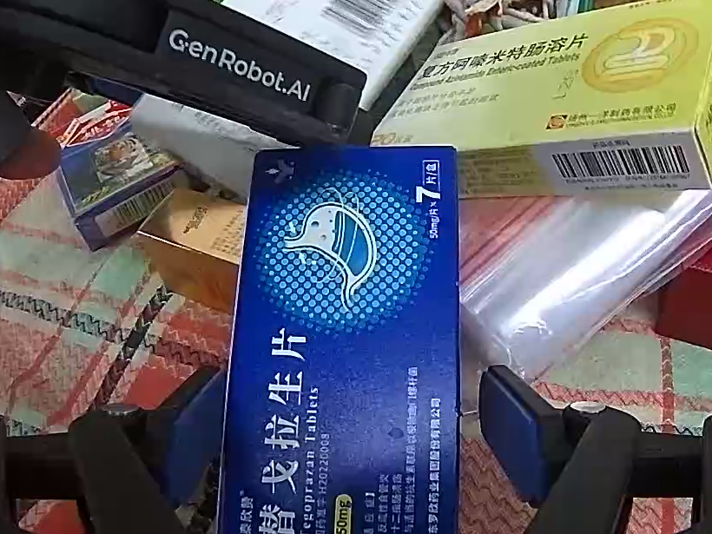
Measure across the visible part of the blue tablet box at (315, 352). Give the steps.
True size ~ 4.7 cm
Edge pixels: (230, 352), (459, 354)
Size in the image = sqrt((459 - 230)**2 + (354 - 352)**2) = 229 px
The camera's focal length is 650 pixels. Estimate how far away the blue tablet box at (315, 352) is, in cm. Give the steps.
Depth = focal length * true size / size in the image = 650 * 4.7 / 229 = 13.3 cm
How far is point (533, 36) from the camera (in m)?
0.206
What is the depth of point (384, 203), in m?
0.141
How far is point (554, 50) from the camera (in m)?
0.192
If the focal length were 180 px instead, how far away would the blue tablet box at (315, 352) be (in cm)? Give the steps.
Depth = focal length * true size / size in the image = 180 * 4.7 / 229 = 3.7 cm
